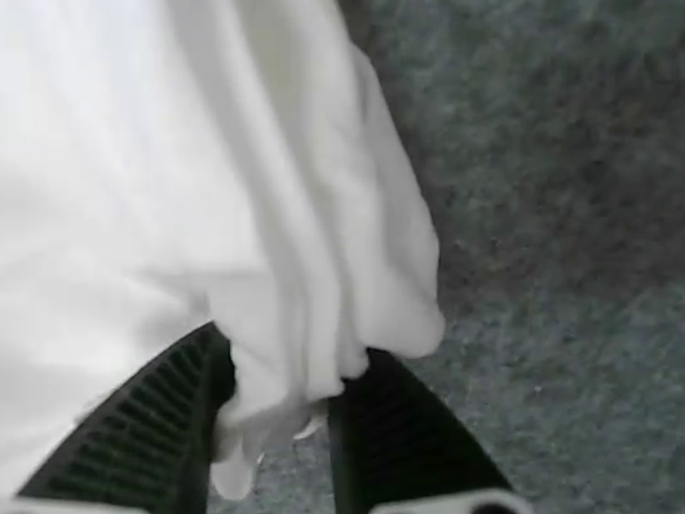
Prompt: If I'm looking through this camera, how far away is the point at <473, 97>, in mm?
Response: Looking through the camera, the point at <473, 97> is about 89mm away.

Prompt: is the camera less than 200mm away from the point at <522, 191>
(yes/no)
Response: yes

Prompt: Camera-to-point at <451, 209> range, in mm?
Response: The camera sees the point at <451, 209> at a depth of 101mm.

